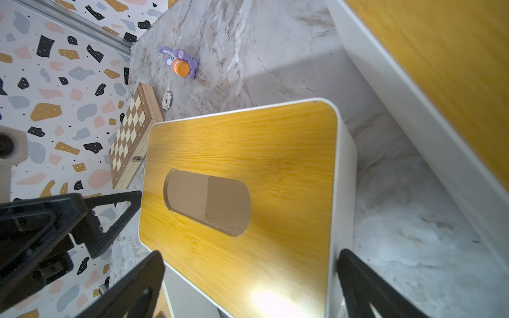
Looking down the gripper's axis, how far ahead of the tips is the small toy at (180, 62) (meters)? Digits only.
0.278
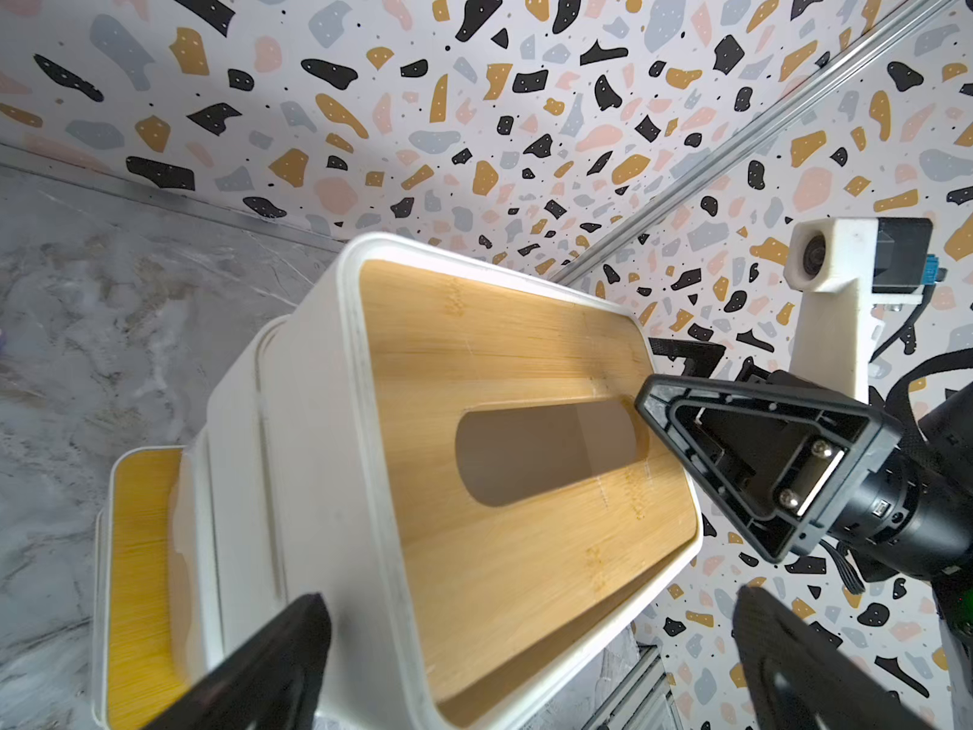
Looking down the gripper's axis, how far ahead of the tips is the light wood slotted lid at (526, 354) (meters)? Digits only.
0.080
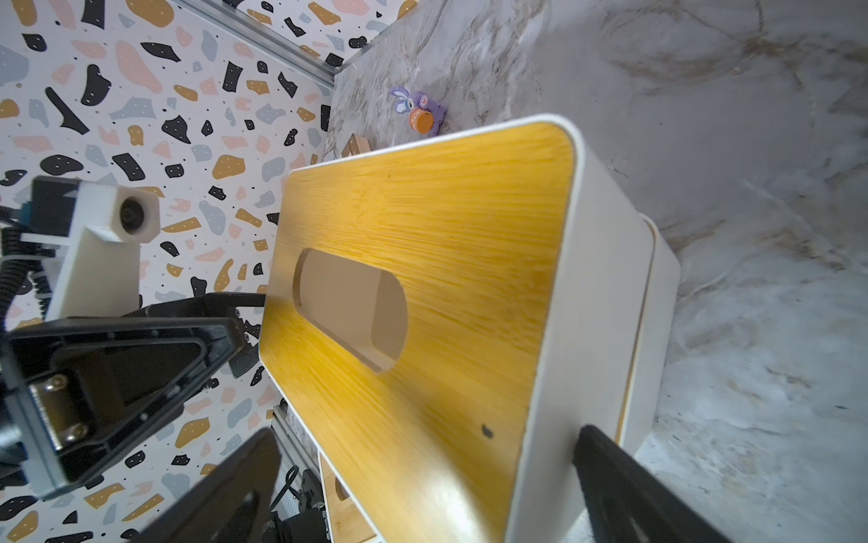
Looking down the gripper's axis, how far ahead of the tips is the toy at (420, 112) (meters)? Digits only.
0.345
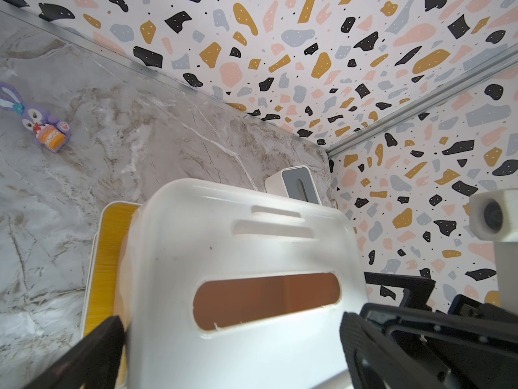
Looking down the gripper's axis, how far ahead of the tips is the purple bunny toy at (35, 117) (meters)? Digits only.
0.254
